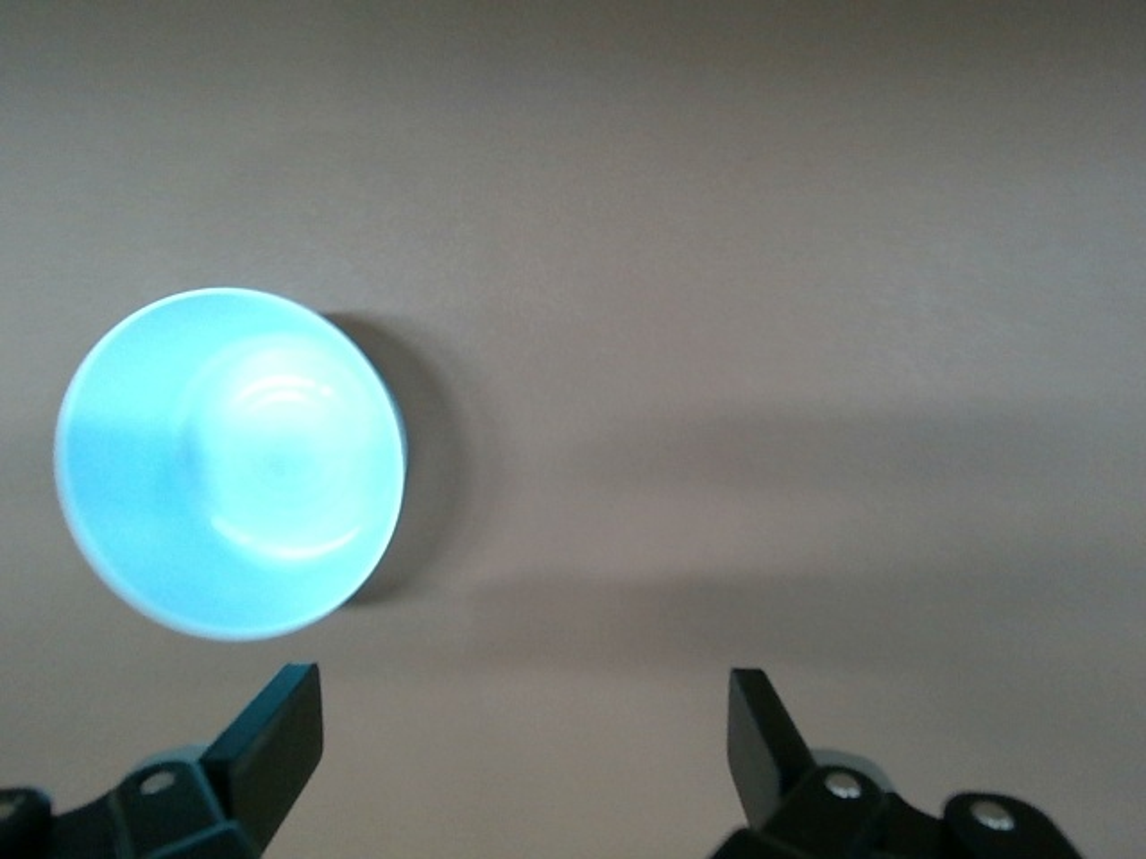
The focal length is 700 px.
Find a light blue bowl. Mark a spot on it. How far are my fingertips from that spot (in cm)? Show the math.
Where the fingertips would meet: pixel (531, 684), depth ≈ 16.4 cm
Light blue bowl: pixel (233, 442), depth ≈ 27.5 cm
Ahead = object depth - fingertip depth = 27.5 - 16.4 = 11.1 cm
Right of the fingertips ≈ -12.6 cm
Down from the fingertips ≈ -5.6 cm
Total distance = √(ahead² + right² + down²) = √(11.1² + (-12.6)² + (-5.6)²) = 17.7 cm
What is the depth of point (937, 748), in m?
0.283
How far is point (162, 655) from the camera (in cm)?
29.1
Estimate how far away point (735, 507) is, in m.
0.276
